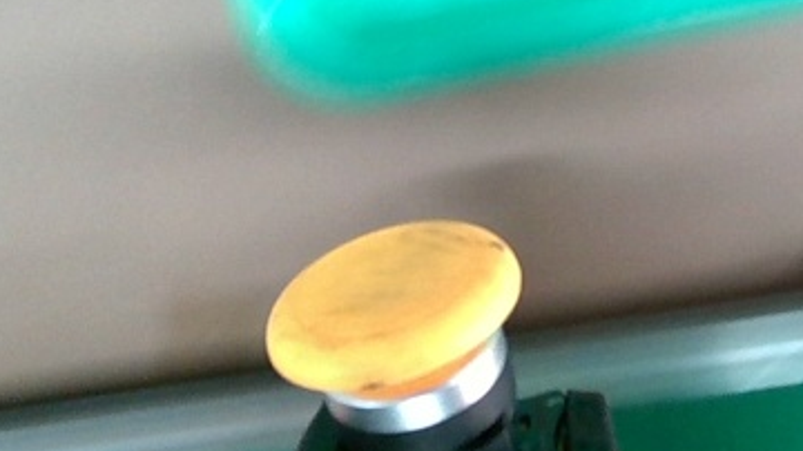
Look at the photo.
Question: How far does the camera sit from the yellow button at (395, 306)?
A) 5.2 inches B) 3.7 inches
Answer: A) 5.2 inches

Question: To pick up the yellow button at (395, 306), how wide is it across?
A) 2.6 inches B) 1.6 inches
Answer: B) 1.6 inches

